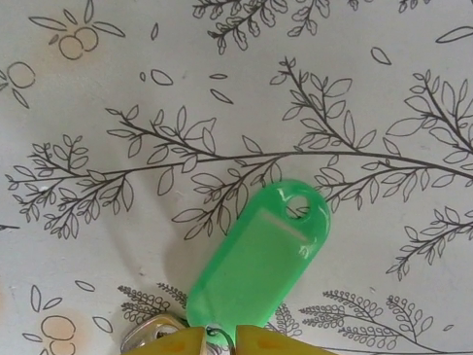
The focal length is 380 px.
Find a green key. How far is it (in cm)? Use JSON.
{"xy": [258, 254], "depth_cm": 9.6}
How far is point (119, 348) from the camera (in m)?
0.103
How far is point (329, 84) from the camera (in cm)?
8.7
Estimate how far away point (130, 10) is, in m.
0.081
